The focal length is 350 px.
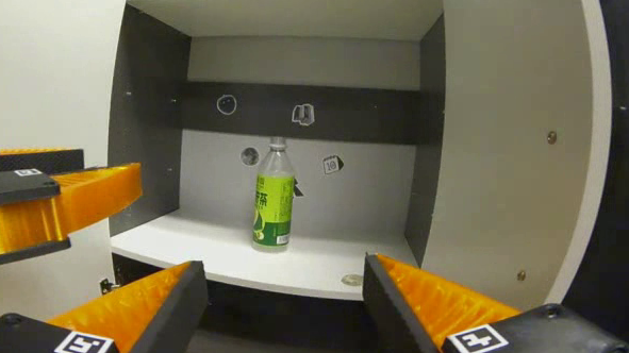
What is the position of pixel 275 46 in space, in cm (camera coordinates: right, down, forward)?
(-7.8, -30.0, 64.0)

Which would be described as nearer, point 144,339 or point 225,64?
point 144,339

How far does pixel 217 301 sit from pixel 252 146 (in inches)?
15.56

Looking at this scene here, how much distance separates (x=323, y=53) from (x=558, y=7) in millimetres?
543

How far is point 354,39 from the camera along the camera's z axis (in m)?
0.625

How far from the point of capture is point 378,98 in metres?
0.638

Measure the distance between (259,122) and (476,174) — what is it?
47.7cm

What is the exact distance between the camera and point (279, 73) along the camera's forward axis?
0.648 meters

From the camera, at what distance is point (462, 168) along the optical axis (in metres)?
0.320

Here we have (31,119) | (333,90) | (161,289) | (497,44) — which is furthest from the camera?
(333,90)

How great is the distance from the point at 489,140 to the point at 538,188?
9.2cm

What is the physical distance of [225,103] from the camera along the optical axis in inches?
26.26

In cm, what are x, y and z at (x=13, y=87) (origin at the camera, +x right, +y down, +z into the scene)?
(-32.4, -8.9, 24.7)

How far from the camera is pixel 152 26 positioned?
0.502m

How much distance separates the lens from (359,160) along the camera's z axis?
66.1 cm

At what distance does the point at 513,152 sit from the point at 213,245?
18.92 inches

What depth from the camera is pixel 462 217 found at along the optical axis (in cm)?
31.1

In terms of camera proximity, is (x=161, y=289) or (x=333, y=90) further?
(x=333, y=90)

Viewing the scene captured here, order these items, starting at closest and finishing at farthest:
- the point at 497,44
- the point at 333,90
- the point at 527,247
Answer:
the point at 527,247 < the point at 497,44 < the point at 333,90

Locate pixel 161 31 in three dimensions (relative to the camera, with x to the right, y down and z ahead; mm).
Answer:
(-289, -302, 535)

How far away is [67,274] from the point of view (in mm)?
372

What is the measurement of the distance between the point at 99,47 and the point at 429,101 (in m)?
0.524
